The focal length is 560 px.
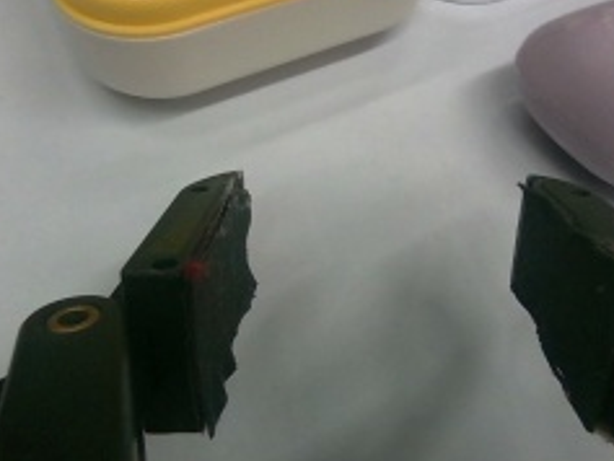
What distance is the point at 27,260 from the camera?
0.406 ft

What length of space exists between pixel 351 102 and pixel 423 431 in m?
0.082

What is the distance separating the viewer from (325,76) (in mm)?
150

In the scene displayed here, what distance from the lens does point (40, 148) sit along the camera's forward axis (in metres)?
0.138

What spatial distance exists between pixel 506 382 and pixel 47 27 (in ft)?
0.493

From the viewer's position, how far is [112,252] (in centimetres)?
12.5

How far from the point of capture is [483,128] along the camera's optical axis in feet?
0.465

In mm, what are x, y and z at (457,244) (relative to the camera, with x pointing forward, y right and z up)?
(125, 34, -3)

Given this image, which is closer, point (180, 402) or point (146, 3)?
point (180, 402)

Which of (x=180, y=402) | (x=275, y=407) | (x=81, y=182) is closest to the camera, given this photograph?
(x=180, y=402)

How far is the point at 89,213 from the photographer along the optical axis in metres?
0.130

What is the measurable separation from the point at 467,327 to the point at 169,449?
0.062 metres

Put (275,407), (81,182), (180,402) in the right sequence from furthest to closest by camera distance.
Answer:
(81,182), (275,407), (180,402)

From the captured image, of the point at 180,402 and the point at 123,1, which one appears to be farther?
the point at 123,1

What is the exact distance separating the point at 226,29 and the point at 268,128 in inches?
1.07

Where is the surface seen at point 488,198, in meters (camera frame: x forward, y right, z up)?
(0.131, 0.043, 0.008)

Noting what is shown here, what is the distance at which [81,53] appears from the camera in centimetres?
12.8

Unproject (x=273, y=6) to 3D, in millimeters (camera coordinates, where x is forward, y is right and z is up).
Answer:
(124, -7, 50)

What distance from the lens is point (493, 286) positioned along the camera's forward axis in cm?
12.1

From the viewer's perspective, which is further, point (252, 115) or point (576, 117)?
point (252, 115)

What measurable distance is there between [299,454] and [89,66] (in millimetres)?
96

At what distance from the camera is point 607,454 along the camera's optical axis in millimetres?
104
